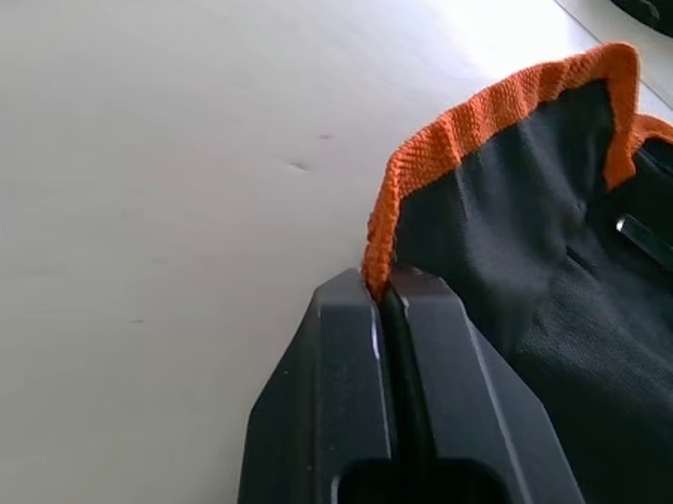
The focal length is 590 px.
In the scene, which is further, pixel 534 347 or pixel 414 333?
pixel 534 347

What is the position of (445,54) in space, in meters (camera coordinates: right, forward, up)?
(0.041, 0.220, 0.074)

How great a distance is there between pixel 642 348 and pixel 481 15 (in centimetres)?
16.7

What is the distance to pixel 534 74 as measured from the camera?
14.3cm

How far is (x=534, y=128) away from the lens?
0.492 ft

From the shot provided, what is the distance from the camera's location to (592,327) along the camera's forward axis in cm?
15.2

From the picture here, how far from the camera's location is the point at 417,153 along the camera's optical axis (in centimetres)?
11.4

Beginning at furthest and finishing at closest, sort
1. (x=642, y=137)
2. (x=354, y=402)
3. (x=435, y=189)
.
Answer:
(x=642, y=137) → (x=435, y=189) → (x=354, y=402)

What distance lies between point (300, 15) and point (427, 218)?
4.47 inches

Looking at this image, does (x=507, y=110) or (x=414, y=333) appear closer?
(x=414, y=333)

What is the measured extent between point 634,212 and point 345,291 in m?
0.144

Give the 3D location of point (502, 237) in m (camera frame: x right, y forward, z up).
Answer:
(0.039, 0.139, 0.003)

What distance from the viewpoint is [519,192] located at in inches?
5.79

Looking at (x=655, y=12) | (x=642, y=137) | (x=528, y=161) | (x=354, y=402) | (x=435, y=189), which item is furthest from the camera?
(x=655, y=12)

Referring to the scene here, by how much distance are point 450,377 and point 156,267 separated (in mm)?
70

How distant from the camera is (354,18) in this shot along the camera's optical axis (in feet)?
0.700

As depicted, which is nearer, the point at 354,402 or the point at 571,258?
the point at 354,402

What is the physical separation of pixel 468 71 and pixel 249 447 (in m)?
0.186

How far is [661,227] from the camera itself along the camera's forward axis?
19.2cm

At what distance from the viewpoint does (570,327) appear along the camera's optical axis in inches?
5.78

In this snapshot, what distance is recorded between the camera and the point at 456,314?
7.4 cm

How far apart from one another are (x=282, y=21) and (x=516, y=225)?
0.346 ft

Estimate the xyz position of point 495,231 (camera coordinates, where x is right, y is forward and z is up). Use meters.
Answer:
(0.037, 0.137, 0.005)
